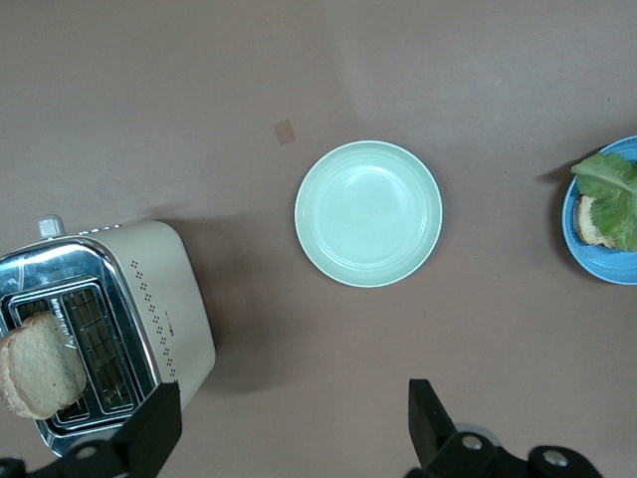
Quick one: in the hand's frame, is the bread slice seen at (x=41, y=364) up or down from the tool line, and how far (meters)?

0.082 meters down

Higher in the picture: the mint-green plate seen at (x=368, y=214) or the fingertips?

The mint-green plate seen at (x=368, y=214)

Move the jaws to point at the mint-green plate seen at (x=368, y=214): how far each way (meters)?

0.075 meters right, then 0.069 meters up

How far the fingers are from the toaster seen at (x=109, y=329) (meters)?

0.316 meters

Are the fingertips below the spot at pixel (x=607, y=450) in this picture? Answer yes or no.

No

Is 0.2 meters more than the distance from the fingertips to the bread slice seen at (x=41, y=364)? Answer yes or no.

No

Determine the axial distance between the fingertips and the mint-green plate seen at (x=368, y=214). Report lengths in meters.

0.382 meters

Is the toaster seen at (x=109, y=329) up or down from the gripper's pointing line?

Down

